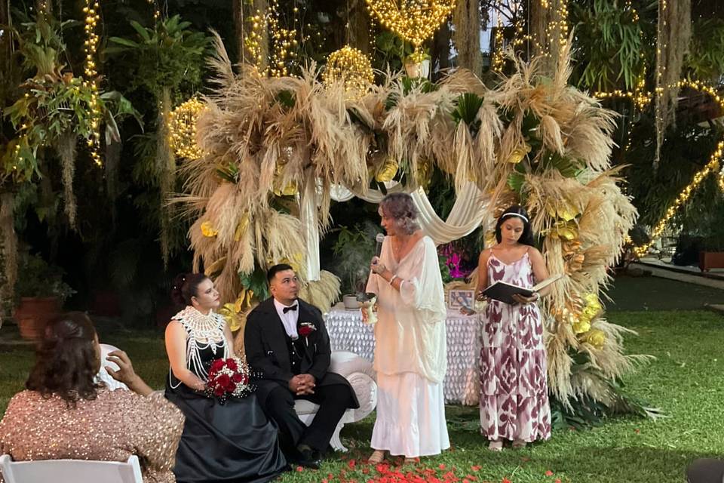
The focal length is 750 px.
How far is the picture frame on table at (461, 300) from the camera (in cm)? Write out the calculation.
Edges: (445, 299), (473, 299)
Real span: about 23.8 cm
Span in the image = 473 - 445 = 28 px
Distance = focal length * real span / span in the image = 750 * 23.8 / 28 = 637.5 cm
